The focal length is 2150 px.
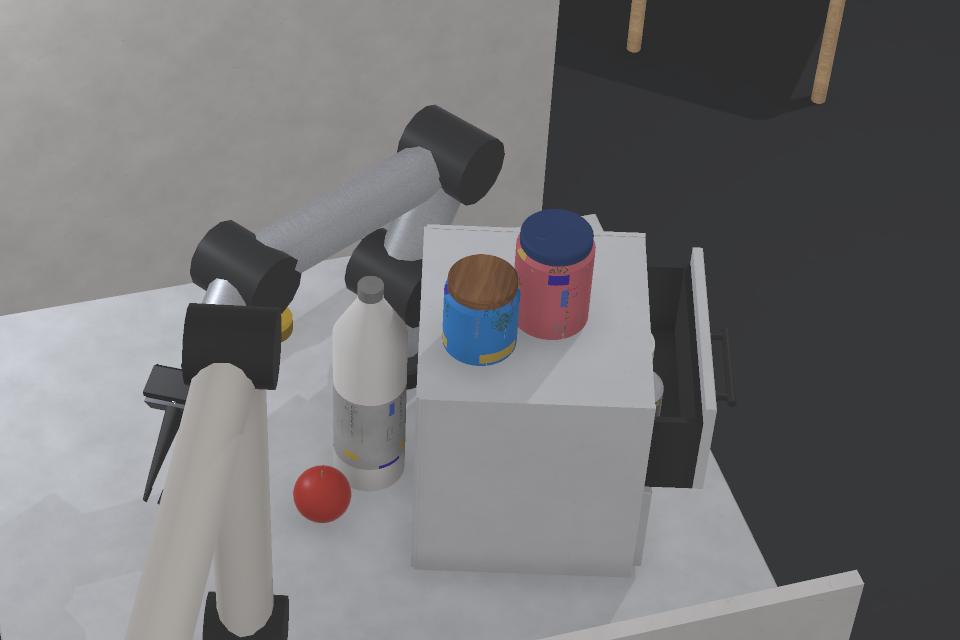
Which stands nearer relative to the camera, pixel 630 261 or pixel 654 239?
pixel 630 261

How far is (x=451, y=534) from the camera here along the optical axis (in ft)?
8.207

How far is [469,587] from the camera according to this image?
253.4cm

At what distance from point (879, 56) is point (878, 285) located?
663mm

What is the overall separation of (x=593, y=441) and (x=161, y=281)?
3.344 feet

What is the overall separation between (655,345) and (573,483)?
0.847 feet

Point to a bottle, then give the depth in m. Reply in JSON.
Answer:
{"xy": [369, 390], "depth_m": 2.502}

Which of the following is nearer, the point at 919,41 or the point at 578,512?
the point at 578,512

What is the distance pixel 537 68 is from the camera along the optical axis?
3105mm

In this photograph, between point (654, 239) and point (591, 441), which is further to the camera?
point (654, 239)

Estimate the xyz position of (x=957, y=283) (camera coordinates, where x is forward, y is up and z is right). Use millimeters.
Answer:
(3824, 65, 851)

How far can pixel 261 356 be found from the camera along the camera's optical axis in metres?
1.973

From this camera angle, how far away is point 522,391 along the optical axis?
2.353 meters

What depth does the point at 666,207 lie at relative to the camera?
3934mm

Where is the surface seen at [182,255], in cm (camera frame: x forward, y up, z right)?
(316.0, 9.5, -43.8)

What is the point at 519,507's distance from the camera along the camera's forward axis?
2.465m

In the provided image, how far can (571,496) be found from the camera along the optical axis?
96.45 inches

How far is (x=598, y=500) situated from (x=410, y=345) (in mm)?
396
